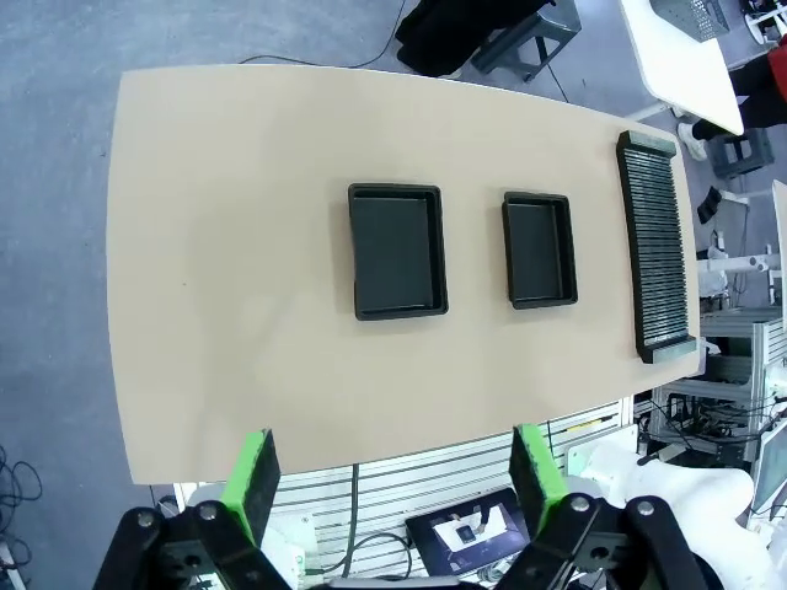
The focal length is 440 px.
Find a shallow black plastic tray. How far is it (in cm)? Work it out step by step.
Location: (395, 218)
Endpoints: (394, 184), (402, 317)
Size in pixels = √((402 - 394)² + (317 - 184)²) = 133 px
Real size ≈ 18.9 cm
Depth = focal length × real size / size in pixels = 440 × 18.9 / 133 = 62.5 cm
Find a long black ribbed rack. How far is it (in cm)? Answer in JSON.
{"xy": [643, 154], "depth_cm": 81.8}
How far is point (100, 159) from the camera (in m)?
1.21
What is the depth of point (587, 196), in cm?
78.0
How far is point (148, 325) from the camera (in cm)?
52.7
